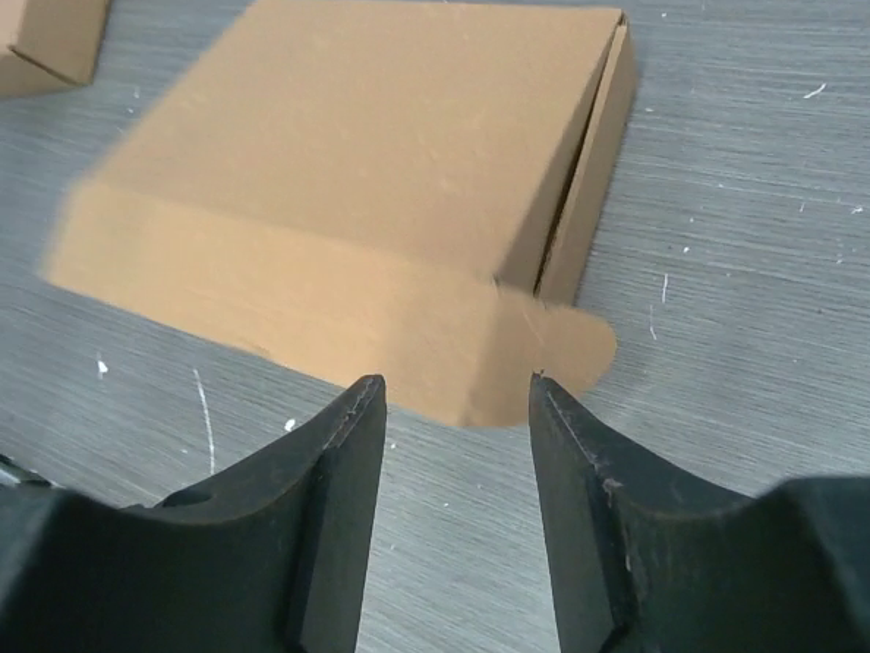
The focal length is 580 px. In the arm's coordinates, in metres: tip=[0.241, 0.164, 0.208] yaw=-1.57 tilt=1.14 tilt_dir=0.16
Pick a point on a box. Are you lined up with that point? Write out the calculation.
Box: at (366, 188)
Where the gripper would land if lowered vertically: (571, 424)
Gap right in the image ≈ -0.071 m
Gap up in the image ≈ 0.102 m
Image right, in the arm's axes = (cos(yaw), sin(yaw)) = (cos(-1.57), sin(-1.57)) = (0.001, -1.000)
Image up, in the arm's axes = (-sin(yaw), cos(yaw)) = (1.000, 0.001)
Move = gap right * image right + gap up * image up = -0.071 * (0.001, -1.000) + 0.102 * (1.000, 0.001) = (0.102, 0.071) m
Goal = tip + move = (0.241, 0.164) + (0.102, 0.071) = (0.343, 0.235) m
Distance to move = sqrt(0.102^2 + 0.071^2) = 0.124 m
Lined up (within 0.02 m)? 0.124 >= 0.02, so no
